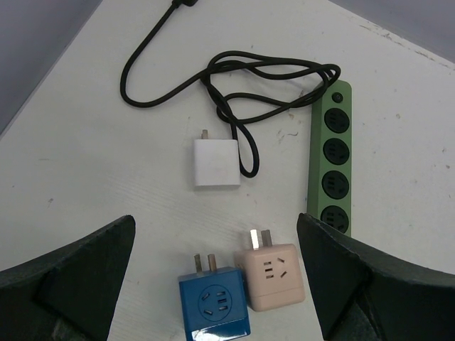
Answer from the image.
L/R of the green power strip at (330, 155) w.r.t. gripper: right
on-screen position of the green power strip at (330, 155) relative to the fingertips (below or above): above
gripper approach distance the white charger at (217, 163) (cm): 13.9
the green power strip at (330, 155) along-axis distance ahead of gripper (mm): 167
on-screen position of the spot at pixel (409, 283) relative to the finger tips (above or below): below
